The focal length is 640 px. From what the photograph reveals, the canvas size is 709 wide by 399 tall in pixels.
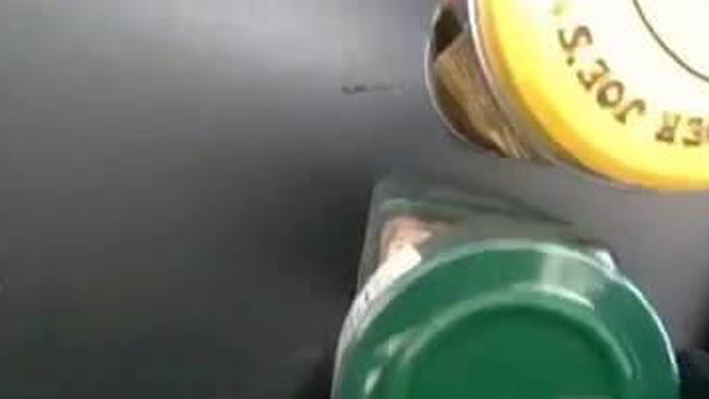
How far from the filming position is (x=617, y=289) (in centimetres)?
7.8

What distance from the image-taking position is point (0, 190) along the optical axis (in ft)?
0.63

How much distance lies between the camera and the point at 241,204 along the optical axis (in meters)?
0.19

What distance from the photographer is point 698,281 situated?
0.19 metres

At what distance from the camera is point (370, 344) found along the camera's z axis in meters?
0.08

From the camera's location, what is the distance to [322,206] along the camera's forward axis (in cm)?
19.0

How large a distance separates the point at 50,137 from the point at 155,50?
0.123 feet

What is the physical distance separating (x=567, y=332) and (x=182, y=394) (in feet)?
0.48

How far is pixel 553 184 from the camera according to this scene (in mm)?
186

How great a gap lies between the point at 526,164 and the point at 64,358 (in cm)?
14.6

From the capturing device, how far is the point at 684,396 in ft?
0.31

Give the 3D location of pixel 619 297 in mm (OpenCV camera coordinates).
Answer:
(34, 12, 78)

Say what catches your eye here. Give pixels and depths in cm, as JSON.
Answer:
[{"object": "green-lidded jar", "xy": [508, 398], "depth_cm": 7.9}, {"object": "yellow-lidded jar", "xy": [686, 24], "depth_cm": 7.3}]

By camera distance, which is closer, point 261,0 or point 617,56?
point 617,56

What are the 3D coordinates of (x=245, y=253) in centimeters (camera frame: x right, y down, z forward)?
(-3.1, 1.6, 19.2)

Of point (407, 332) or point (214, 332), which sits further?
point (214, 332)
